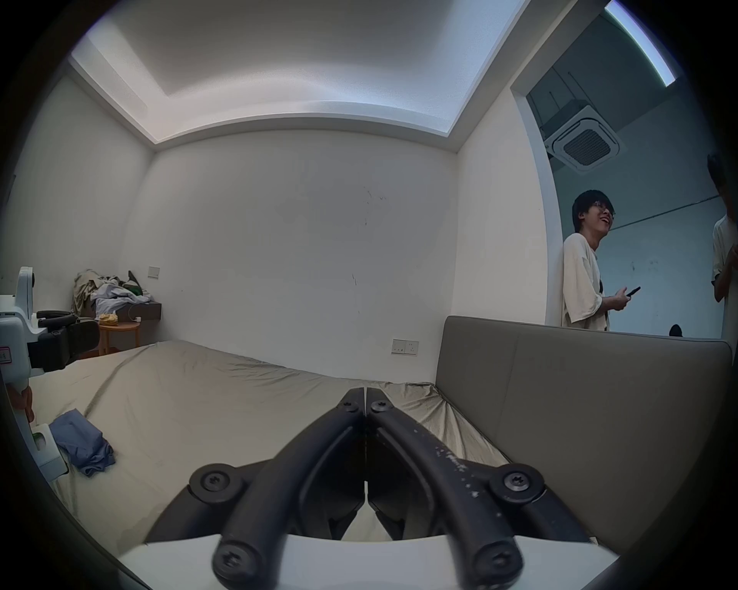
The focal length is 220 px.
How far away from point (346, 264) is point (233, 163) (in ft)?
4.41

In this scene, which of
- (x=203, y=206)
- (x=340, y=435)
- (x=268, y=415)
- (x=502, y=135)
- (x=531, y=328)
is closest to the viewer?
(x=340, y=435)

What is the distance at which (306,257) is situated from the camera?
139.0 centimetres

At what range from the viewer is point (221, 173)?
1371 mm

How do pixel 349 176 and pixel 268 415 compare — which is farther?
pixel 349 176

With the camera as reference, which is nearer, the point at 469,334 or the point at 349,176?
the point at 469,334

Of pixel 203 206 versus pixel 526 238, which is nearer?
pixel 526 238

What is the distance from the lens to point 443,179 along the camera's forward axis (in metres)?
1.48

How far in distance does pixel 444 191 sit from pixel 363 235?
28.56 inches

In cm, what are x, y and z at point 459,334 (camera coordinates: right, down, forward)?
(50.2, 21.4, 112.9)

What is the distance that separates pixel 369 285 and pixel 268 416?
962mm

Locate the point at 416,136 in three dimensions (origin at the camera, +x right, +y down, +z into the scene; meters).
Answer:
(0.376, -1.274, 1.423)

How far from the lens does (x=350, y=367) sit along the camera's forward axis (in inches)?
54.09

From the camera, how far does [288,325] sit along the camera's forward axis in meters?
1.36

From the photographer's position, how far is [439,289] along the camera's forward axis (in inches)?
56.53

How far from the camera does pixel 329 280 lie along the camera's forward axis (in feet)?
4.57

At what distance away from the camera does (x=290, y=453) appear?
0.06m

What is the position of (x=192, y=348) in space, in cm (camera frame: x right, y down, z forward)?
(-125.1, 37.8, 118.8)

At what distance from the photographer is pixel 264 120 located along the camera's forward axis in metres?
1.29

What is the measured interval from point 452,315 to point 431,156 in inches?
49.60

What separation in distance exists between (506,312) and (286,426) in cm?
102.6

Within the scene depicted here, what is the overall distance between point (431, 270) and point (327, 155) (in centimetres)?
116.8

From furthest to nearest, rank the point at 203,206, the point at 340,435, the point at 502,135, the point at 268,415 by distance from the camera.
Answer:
1. the point at 203,206
2. the point at 502,135
3. the point at 268,415
4. the point at 340,435
